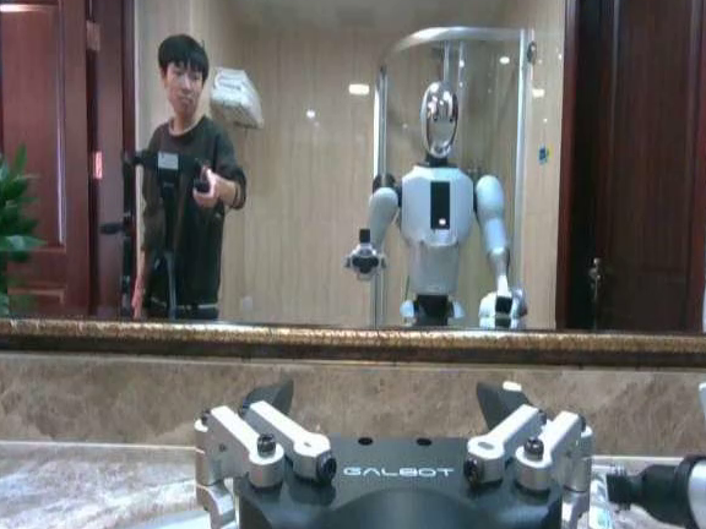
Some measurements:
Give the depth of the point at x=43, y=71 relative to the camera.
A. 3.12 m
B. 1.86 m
B.

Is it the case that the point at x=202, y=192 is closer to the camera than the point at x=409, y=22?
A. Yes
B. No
A.

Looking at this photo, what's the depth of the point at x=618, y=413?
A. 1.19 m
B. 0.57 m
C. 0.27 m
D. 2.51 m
B.

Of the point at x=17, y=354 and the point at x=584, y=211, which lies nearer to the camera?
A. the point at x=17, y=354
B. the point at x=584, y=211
A.

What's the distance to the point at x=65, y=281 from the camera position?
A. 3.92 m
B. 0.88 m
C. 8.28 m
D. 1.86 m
D.

